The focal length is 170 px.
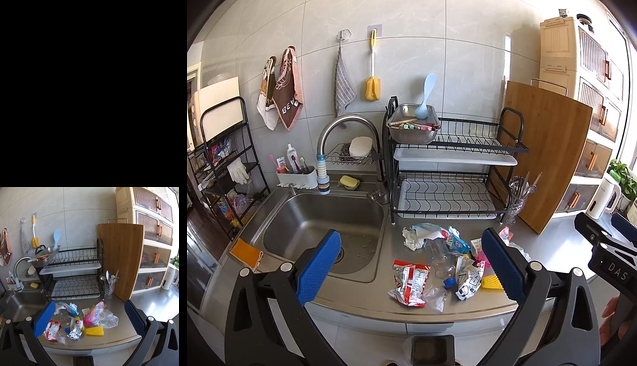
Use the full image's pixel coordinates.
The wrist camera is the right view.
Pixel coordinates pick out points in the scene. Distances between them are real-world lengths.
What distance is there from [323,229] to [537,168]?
1.003 meters

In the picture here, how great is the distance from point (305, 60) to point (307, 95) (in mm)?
159

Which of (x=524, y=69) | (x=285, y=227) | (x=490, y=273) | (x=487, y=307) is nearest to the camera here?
(x=487, y=307)

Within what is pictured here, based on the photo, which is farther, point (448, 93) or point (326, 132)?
point (448, 93)

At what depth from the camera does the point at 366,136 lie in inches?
26.18

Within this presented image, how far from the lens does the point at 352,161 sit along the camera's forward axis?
1.881ft

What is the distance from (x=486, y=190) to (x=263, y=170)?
126.1cm

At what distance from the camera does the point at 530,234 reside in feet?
1.725

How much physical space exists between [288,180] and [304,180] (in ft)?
0.357

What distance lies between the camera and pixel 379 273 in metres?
0.429

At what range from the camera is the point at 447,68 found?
516mm

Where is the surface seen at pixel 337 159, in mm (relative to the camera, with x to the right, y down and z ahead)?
(-270, -82, 583)

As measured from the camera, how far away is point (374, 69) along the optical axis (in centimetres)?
51.1

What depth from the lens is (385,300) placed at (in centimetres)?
36.1

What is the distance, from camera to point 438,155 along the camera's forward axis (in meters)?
0.457

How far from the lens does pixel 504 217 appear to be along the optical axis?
0.559 meters

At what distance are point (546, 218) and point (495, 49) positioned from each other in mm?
648

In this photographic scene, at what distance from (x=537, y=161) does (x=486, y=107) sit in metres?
0.280

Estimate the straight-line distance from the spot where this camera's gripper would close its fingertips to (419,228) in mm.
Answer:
380

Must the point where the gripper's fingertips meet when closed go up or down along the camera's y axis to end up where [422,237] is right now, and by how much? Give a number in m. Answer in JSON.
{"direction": "down", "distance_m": 0.116}

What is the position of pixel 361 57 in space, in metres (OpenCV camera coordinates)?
(-0.185, -0.457, 0.500)

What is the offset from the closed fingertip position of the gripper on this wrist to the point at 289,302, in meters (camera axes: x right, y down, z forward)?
(-0.049, 0.014, -0.087)

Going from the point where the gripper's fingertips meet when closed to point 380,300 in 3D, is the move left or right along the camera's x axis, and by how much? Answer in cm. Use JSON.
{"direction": "left", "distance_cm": 8.0}

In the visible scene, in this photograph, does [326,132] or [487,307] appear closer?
[487,307]

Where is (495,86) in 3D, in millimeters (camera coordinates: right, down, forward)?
(315, -363, 534)

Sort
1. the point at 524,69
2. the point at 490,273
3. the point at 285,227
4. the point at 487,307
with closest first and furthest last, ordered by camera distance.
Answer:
the point at 487,307 → the point at 490,273 → the point at 524,69 → the point at 285,227

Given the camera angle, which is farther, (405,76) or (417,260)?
(405,76)
